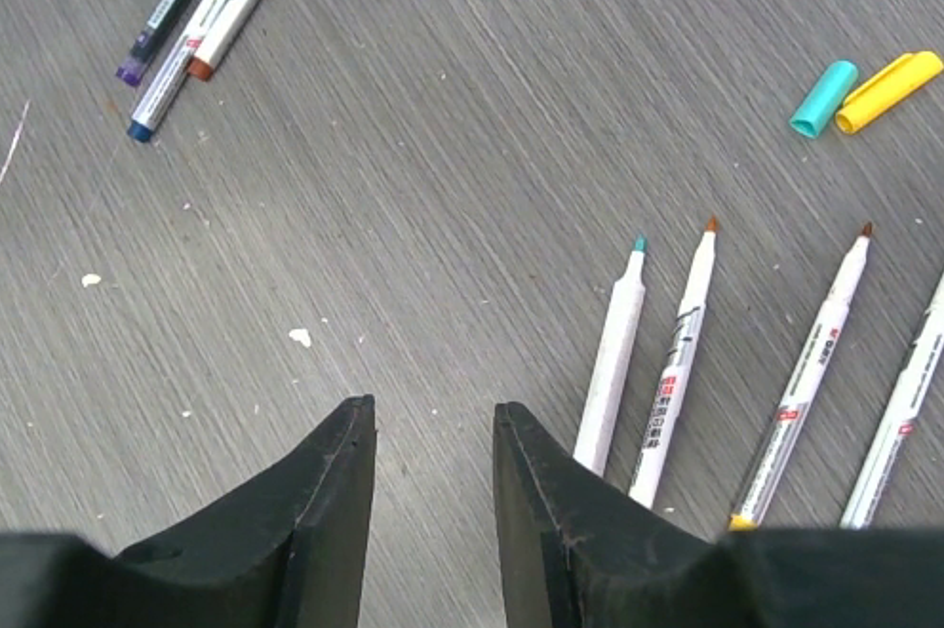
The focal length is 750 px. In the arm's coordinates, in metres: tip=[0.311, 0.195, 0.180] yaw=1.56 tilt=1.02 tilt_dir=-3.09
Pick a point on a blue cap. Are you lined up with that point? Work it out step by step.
Blue cap: at (823, 99)
Spot straight below the gripper: (481, 425)
Error right in the image ≈ 0.140 m
Error up in the image ≈ 0.128 m
Image right, in the arm's axes = (cos(yaw), sin(yaw)) = (cos(1.56), sin(1.56)) = (0.011, 1.000)
Image up, in the arm's axes = (-sin(yaw), cos(yaw)) = (-1.000, 0.011)
Move = error right × image right + error up × image up = 0.140 × (0.011, 1.000) + 0.128 × (-1.000, 0.011) = (-0.126, 0.141) m
Target = tip + move = (0.311, 0.195) + (-0.126, 0.141) = (0.185, 0.336) m
Length of the move = √((-0.126)² + 0.141²) = 0.189 m
Lined up (within 0.02 m)? 0.189 ≥ 0.02, so no
